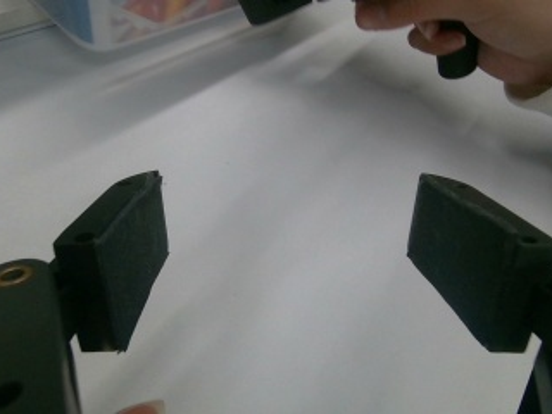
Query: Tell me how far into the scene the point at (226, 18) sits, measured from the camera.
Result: Approximately 0.261 m.
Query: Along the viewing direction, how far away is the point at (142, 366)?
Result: 0.135 m or so.
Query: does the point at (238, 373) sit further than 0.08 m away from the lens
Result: yes
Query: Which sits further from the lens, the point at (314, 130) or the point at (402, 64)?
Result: The point at (402, 64) is the farther one.
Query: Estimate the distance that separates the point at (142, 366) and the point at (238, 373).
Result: Straight line: 0.036 m.
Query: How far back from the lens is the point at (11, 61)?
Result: I'd estimate 0.187 m.
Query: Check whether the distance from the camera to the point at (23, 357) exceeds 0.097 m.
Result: no
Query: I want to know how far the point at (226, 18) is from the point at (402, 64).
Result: Straight line: 0.140 m.
